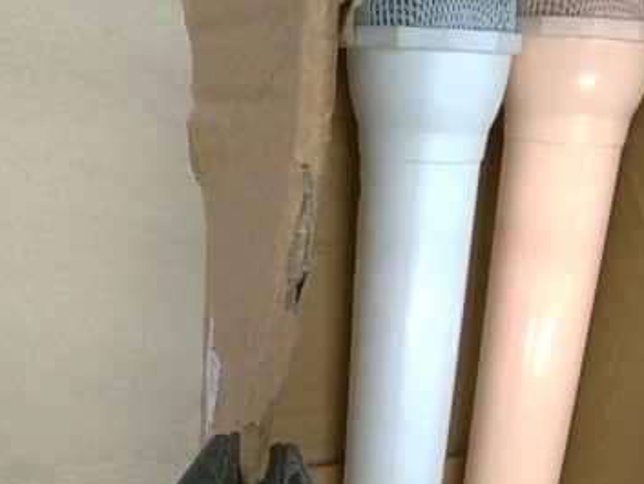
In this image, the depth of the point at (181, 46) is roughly 30.5 centimeters.
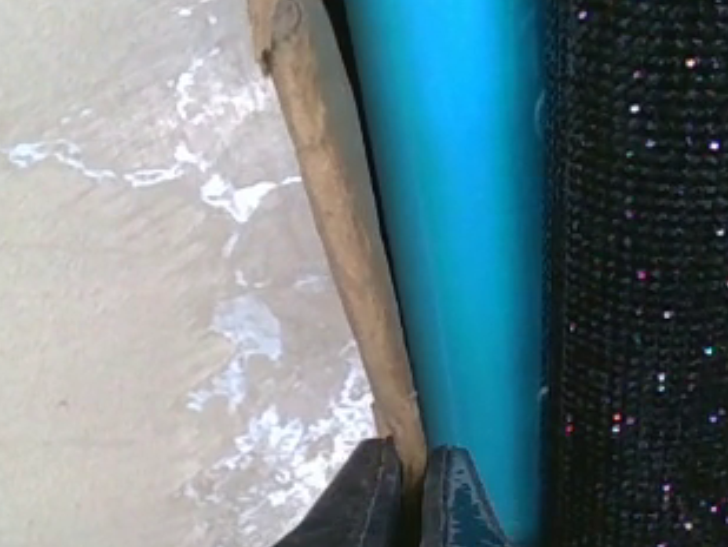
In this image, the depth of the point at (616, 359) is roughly 15.2 centimeters.
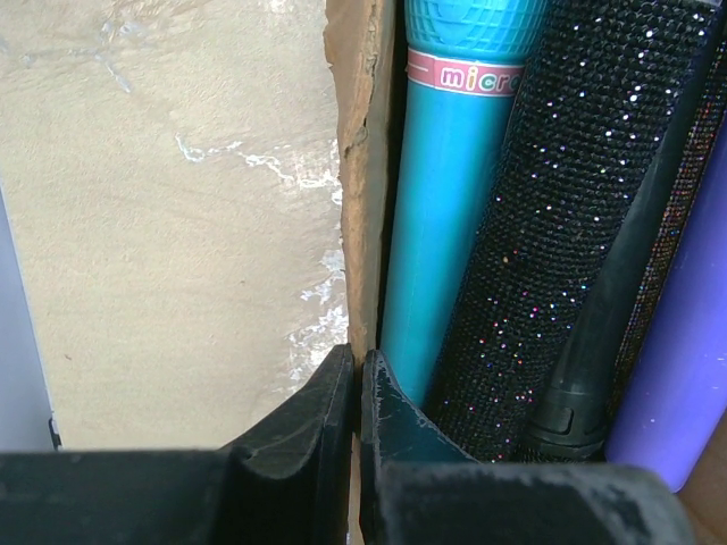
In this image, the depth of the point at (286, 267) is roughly 27.4 centimeters.
